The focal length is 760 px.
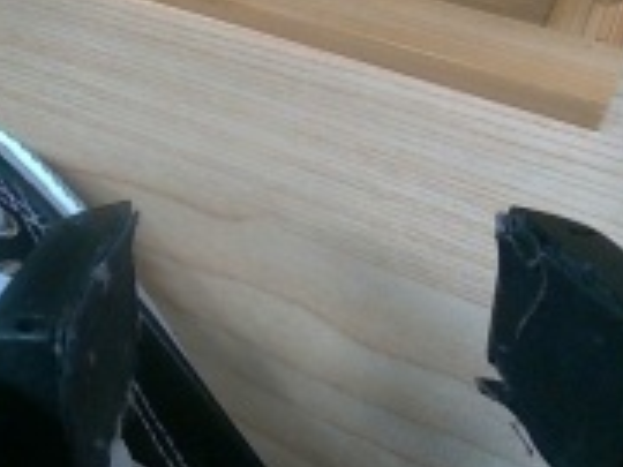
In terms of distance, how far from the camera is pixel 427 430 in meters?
0.157

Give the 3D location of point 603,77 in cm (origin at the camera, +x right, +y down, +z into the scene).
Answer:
(7.2, -3.9, 19.3)

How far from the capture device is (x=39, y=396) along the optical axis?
2.70 inches

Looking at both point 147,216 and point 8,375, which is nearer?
point 8,375

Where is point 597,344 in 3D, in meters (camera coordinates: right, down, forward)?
(0.029, 0.011, 0.081)

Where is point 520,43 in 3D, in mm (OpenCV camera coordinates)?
(53, -49, 199)

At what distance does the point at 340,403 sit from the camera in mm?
160

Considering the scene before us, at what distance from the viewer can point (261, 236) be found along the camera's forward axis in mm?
181

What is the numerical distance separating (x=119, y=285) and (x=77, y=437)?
24mm

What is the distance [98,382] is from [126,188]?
0.115 metres

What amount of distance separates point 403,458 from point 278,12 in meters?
0.124

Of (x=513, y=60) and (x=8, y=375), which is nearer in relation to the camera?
(x=8, y=375)

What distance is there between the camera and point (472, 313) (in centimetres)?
17.1

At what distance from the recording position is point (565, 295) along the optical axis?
0.087 metres

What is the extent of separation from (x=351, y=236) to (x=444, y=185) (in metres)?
0.028

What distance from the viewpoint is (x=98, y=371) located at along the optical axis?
0.260 ft

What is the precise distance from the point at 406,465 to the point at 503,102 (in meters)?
0.099

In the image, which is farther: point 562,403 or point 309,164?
point 309,164

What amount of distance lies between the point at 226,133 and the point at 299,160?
0.070ft

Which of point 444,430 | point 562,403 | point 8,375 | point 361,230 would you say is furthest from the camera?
point 361,230

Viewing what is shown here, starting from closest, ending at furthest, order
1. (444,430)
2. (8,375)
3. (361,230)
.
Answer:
(8,375), (444,430), (361,230)

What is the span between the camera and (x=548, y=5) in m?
0.213

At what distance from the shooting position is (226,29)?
217mm
